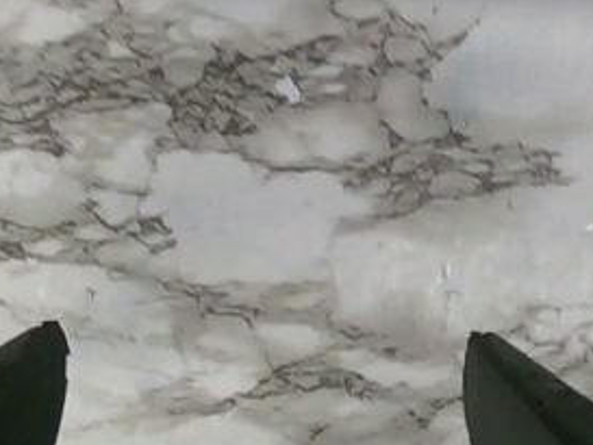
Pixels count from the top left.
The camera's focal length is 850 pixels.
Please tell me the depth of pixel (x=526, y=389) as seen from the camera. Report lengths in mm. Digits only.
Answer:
97
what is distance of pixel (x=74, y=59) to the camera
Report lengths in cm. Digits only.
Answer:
23.5
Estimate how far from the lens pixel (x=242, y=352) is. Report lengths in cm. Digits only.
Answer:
27.0
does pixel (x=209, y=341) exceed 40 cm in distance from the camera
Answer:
no
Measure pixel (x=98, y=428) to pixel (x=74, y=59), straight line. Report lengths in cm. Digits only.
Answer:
11.7
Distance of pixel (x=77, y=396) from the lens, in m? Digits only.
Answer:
0.132
